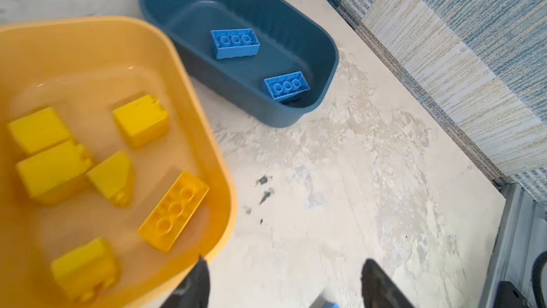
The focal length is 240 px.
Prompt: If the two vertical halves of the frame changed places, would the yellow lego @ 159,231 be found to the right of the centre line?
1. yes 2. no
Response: 1.

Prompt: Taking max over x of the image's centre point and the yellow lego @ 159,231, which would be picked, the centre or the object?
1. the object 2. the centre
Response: 2.

